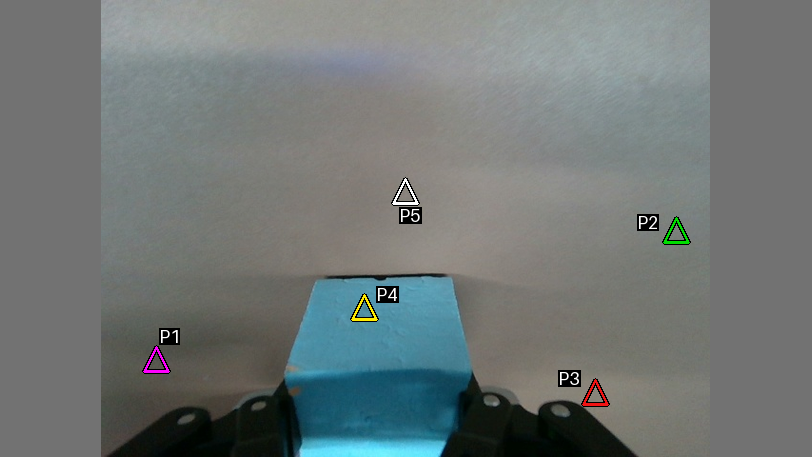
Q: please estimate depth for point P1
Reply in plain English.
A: From where the picture was taken, point P1 is about 18.8cm away.
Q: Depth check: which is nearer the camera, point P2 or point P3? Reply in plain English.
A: Of the two, point P2 and point P3, the one nearest the camera is point P2.
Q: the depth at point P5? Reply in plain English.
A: The picture puts point P5 at a depth of 15.6cm.
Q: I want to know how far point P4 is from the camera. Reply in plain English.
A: In camera coordinates, point P4 has a depth of 14.9cm.
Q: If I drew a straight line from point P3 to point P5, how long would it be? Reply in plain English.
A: The estimated distance from point P5 to point P3 is 15.2cm.
